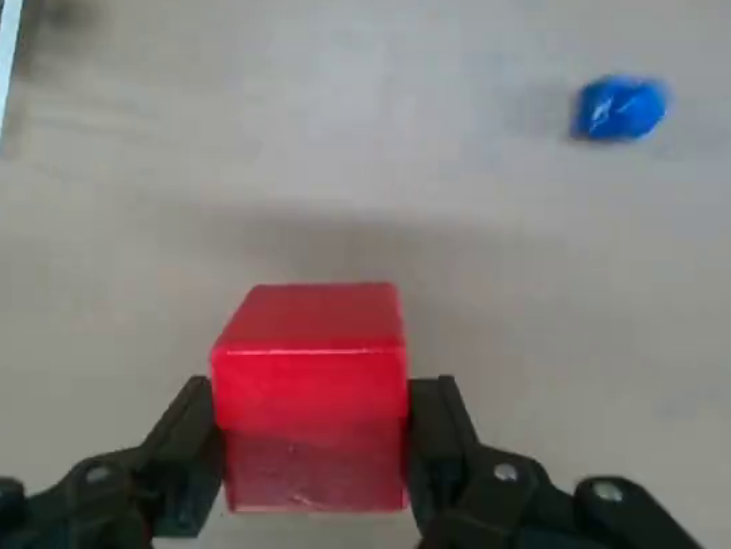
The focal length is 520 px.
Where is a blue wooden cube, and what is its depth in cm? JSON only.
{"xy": [619, 109], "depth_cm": 28.3}
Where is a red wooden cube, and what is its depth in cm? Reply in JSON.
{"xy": [309, 374], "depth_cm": 11.8}
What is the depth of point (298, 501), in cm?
12.3
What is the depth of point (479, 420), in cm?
35.6
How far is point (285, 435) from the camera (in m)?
0.121
